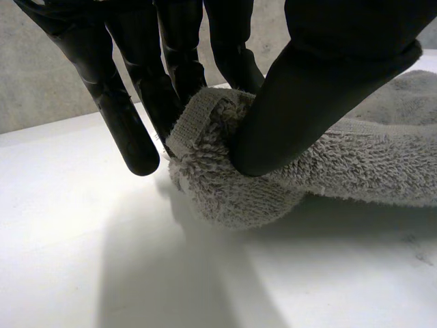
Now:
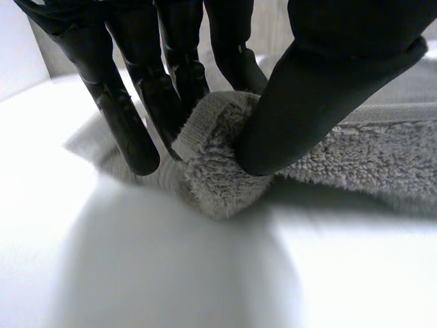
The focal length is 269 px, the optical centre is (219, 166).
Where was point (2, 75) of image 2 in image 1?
out of view
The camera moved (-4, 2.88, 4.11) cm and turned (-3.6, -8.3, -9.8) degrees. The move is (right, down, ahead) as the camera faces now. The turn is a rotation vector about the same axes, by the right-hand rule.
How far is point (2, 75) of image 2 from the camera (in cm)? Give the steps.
Match in image 1: out of view, so can't triangulate
Depth ≈ 50.4 cm
